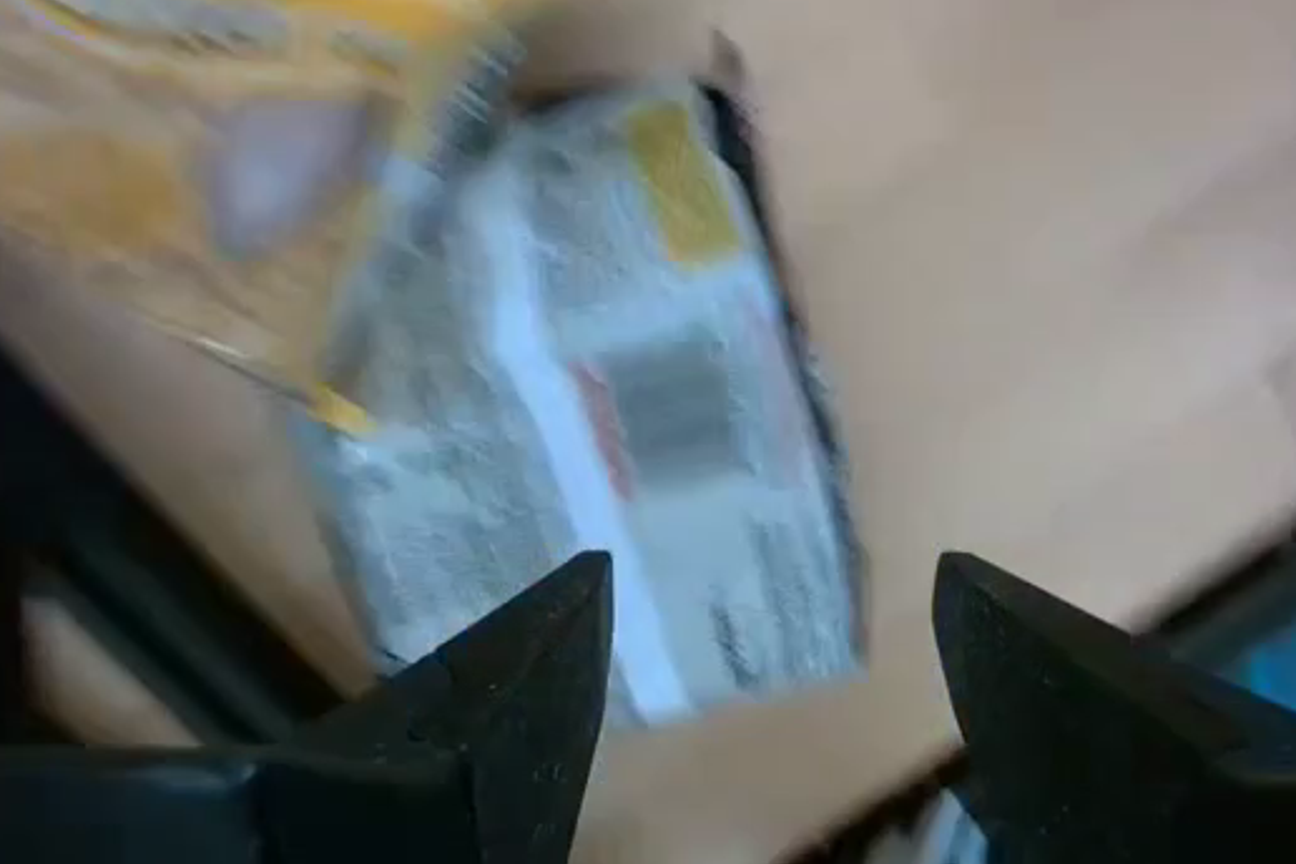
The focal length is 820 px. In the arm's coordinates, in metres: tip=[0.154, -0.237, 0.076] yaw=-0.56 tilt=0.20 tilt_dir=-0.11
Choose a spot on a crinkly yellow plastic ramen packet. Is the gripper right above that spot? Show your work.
Crinkly yellow plastic ramen packet: pixel (254, 114)
Spot straight below the gripper: (689, 456)
Error right in the image: about -0.085 m
Error up in the image: about 0.070 m
Image right, in the arm's axes = (cos(yaw), sin(yaw)) = (cos(-0.56), sin(-0.56)) = (0.847, -0.531)
Image up, in the arm's axes = (-sin(yaw), cos(yaw)) = (0.531, 0.847)
Move = error right * image right + error up * image up = -0.085 * (0.847, -0.531) + 0.070 * (0.531, 0.847) = (-0.035, 0.104) m
New position = tip + move = (0.154, -0.237) + (-0.035, 0.104) = (0.119, -0.133) m
Length of the move = sqrt((-0.035)^2 + 0.104^2) = 0.110 m
Lined up (within 0.02 m)? 0.110 >= 0.02, so no
